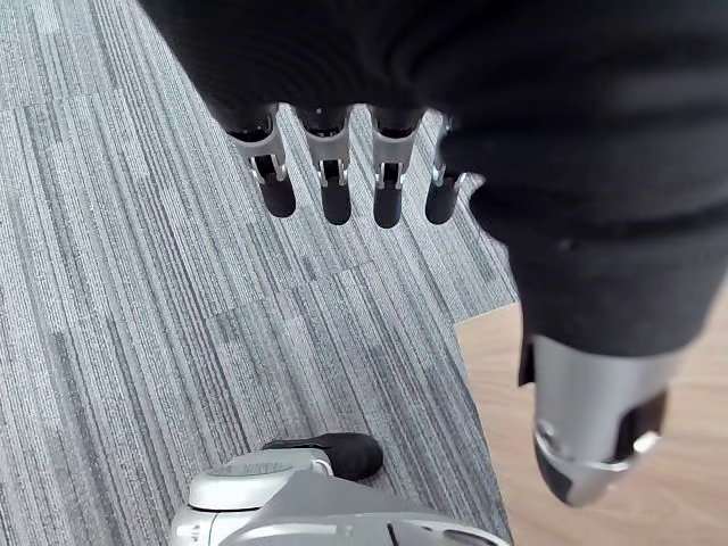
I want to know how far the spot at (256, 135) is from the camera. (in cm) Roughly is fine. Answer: 12 centimetres
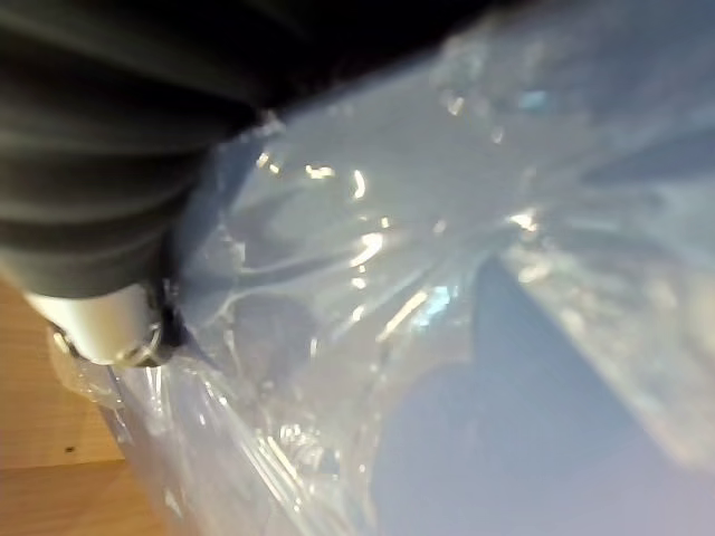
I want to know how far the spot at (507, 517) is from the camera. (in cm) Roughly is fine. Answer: 8 centimetres
